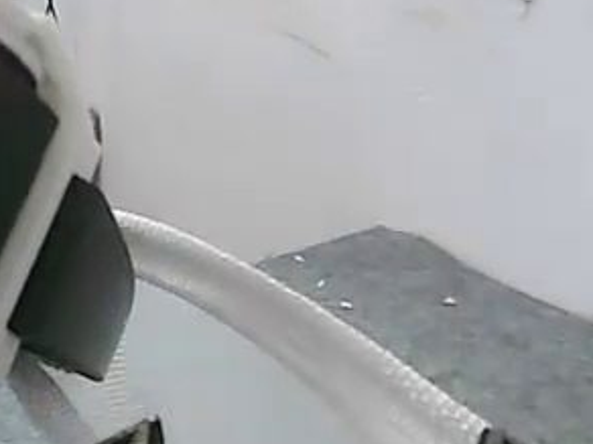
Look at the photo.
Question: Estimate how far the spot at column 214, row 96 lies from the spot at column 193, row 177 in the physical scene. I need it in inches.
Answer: 4.4

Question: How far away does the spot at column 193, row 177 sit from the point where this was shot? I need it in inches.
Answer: 38.0

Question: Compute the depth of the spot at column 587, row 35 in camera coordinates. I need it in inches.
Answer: 20.9

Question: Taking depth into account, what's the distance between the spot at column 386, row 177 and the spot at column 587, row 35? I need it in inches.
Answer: 8.0

